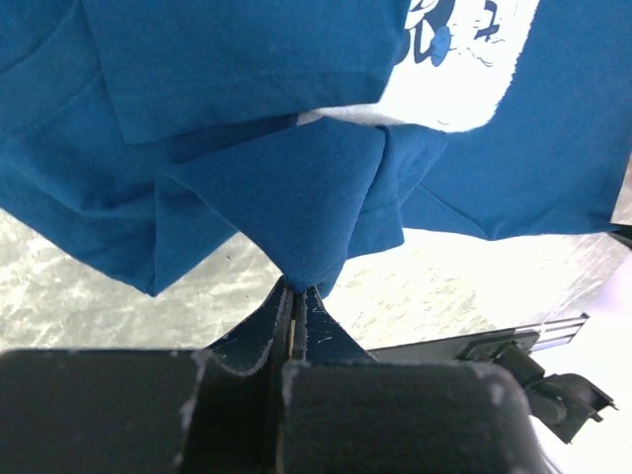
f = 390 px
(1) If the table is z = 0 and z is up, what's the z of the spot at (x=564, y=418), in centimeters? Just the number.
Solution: 13.2
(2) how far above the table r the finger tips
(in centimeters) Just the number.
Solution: 11.6
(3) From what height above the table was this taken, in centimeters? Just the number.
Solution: 21.5
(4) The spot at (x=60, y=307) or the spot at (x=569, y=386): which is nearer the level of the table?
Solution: spot at (x=60, y=307)
